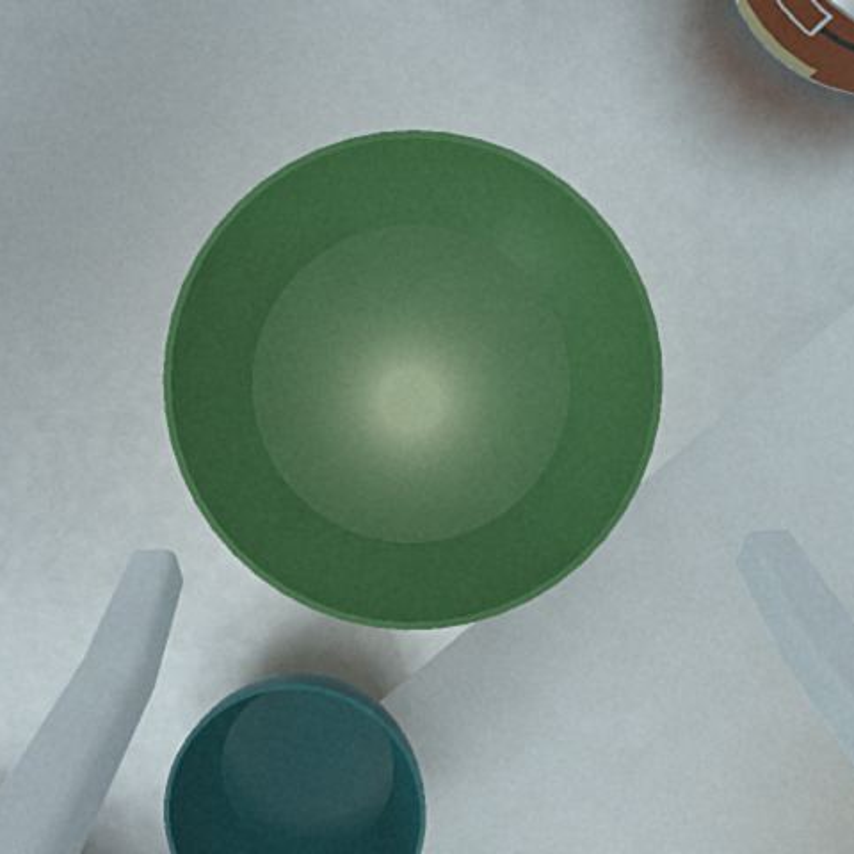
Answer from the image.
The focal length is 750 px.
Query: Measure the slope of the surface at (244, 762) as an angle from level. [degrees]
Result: 0 deg
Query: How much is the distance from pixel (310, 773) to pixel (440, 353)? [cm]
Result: 12 cm
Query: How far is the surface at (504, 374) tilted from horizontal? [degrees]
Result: 0 deg
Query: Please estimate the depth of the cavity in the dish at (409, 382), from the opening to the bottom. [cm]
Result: 2 cm
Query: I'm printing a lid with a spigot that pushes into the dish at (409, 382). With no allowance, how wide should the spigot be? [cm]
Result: 12 cm
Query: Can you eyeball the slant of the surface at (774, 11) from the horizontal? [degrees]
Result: 90 deg
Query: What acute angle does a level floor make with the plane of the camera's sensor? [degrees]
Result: 2 deg
